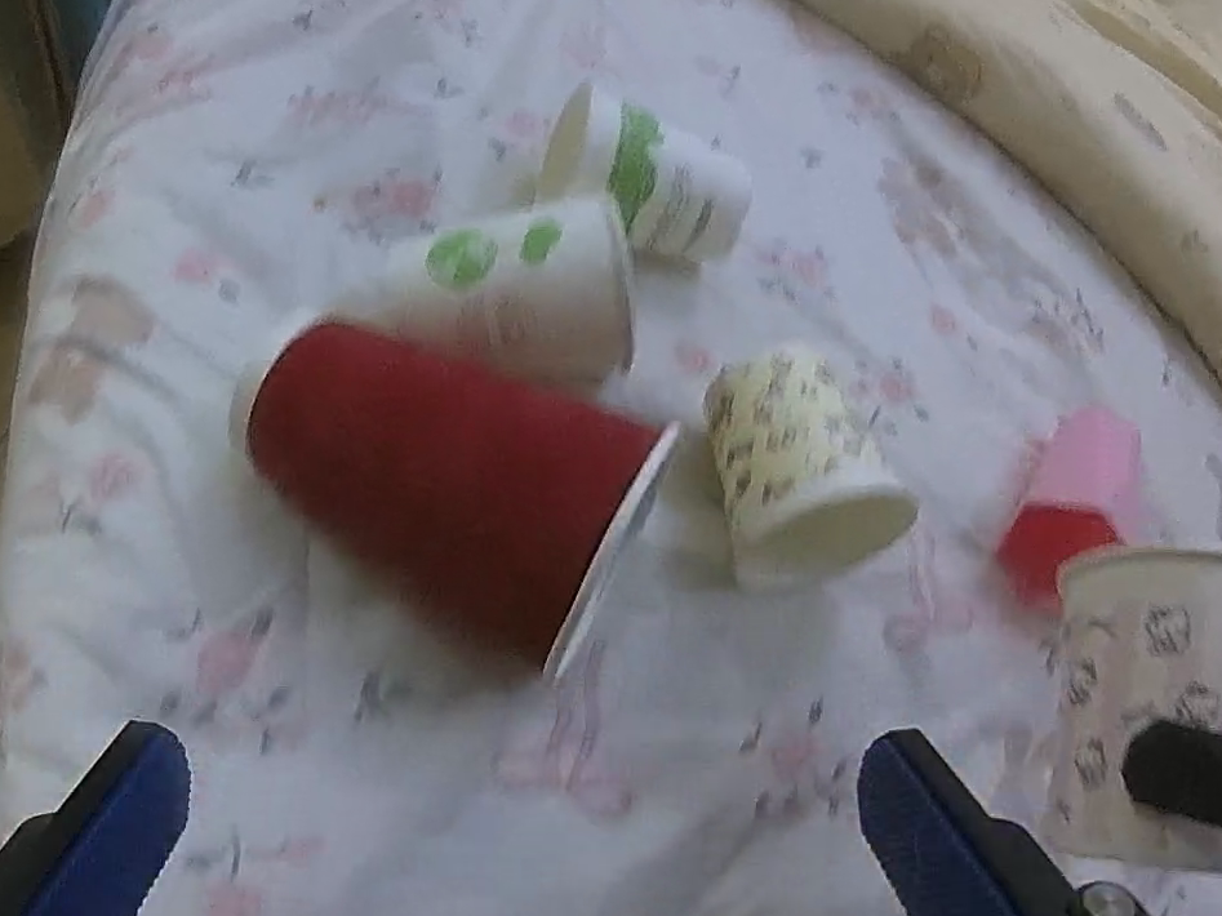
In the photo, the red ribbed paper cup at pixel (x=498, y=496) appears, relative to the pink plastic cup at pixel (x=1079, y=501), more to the left.
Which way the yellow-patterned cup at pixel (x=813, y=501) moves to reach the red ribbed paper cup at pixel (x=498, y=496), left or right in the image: left.
